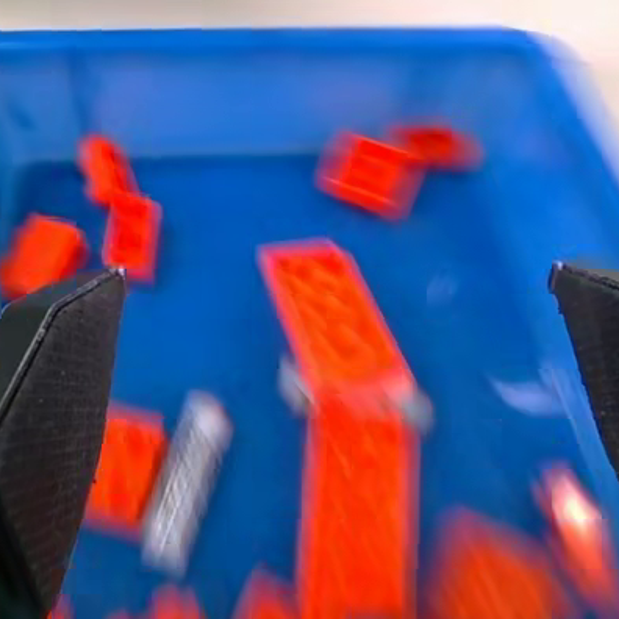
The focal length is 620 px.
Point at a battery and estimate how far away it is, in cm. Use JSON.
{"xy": [183, 460], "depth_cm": 19.0}
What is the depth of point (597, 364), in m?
0.089
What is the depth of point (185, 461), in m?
0.189
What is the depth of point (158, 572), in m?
0.180
